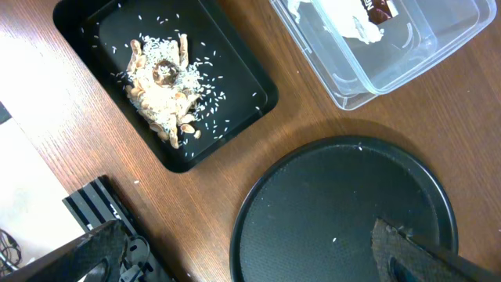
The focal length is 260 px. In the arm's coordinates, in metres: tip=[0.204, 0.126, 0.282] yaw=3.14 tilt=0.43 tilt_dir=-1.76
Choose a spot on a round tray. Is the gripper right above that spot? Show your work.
Round tray: at (348, 180)
Where the gripper would land: (234, 157)
Offset right in the image ≈ 0.182 m
Offset up in the image ≈ -0.038 m
Image right, in the arm's axes = (cos(yaw), sin(yaw)) = (cos(3.14), sin(3.14)) = (-1.000, 0.002)
Image up, in the arm's axes = (-sin(yaw), cos(yaw)) = (-0.002, -1.000)
Move = offset right × image right + offset up × image up = 0.182 × (-1.000, 0.002) + (-0.038) × (-0.002, -1.000) = (-0.182, 0.038) m
Goal = tip + move = (0.204, 0.126) + (-0.182, 0.038) = (0.022, 0.164) m
Length of the move = √((-0.182)² + 0.038²) = 0.186 m
Lined up (within 0.02 m)? 0.186 ≥ 0.02, so no
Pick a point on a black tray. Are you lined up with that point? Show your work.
Black tray: at (86, 19)
Where the gripper would land: (234, 157)
Offset right in the image ≈ -0.212 m
Offset up in the image ≈ 0.198 m
Image right, in the arm's axes = (cos(yaw), sin(yaw)) = (cos(3.14), sin(3.14)) = (-1.000, 0.002)
Image up, in the arm's axes = (-sin(yaw), cos(yaw)) = (-0.002, -1.000)
Move = offset right × image right + offset up × image up = -0.212 × (-1.000, 0.002) + 0.198 × (-0.002, -1.000) = (0.212, -0.198) m
Goal = tip + move = (0.204, 0.126) + (0.212, -0.198) = (0.416, -0.072) m
Length of the move = √(0.212² + (-0.198)²) = 0.290 m
Lined up (within 0.02 m)? 0.290 ≥ 0.02, so no
